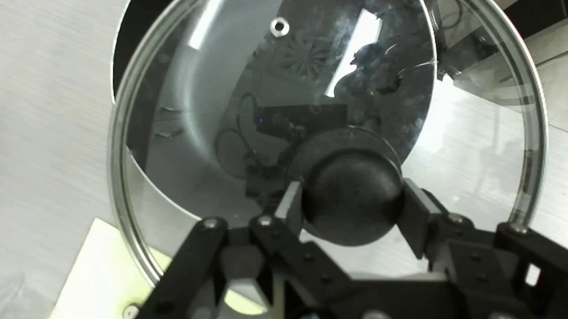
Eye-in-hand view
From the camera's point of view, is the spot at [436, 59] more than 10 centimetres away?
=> Yes
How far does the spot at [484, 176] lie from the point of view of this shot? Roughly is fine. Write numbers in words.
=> Thirty-five centimetres
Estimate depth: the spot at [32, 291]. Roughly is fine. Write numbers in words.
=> Forty-one centimetres
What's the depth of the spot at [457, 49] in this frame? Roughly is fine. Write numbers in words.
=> Twenty-one centimetres
